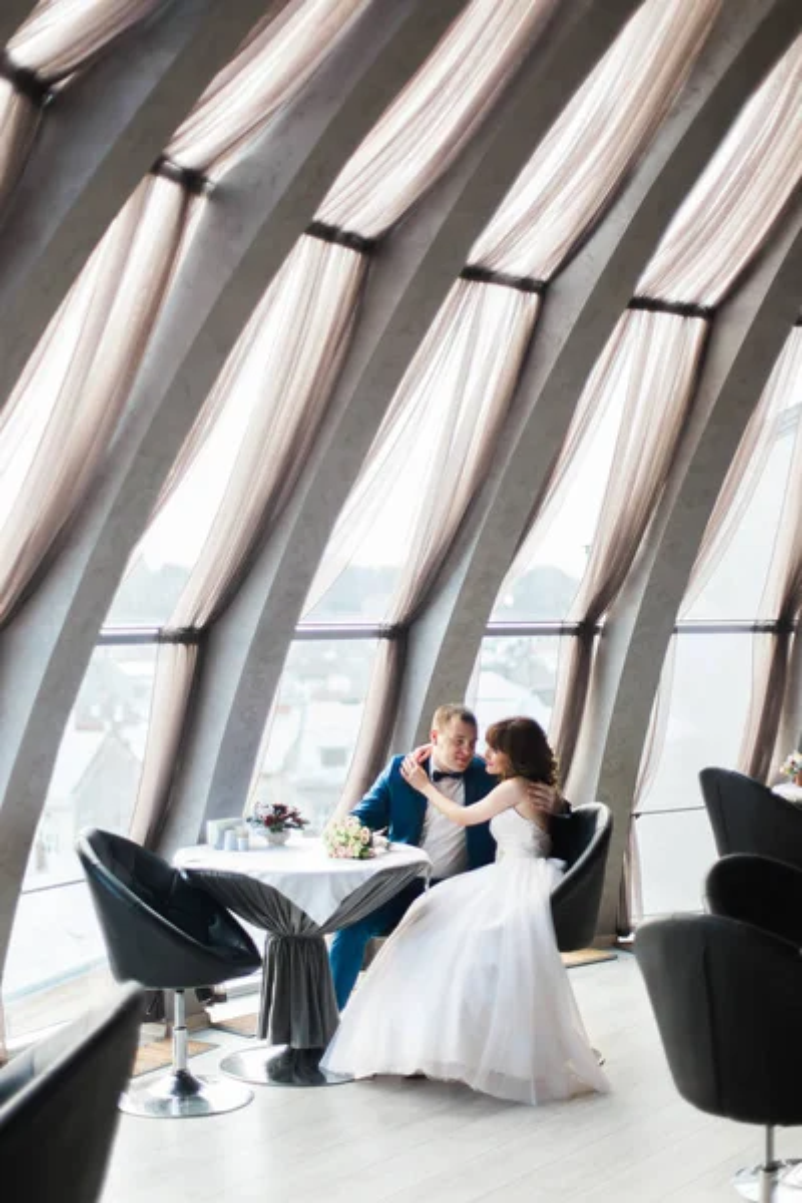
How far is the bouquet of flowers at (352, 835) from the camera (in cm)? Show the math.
Edges: (324, 838), (386, 838)
Actual size ~ 26.3 cm
Apparent size = 386 - 324 = 62 px
Focal length ~ 1550 px
Depth = focal length * actual size / apparent size = 1550 * 26.3 / 62 = 657.5 cm
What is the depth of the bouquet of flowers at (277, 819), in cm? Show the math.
Edges: (247, 820), (302, 814)
Actual size ~ 24.6 cm
Apparent size = sqrt((302 - 247)**2 + (820 - 814)**2) = 55 px
Depth = focal length * actual size / apparent size = 1550 * 24.6 / 55 = 693.3 cm
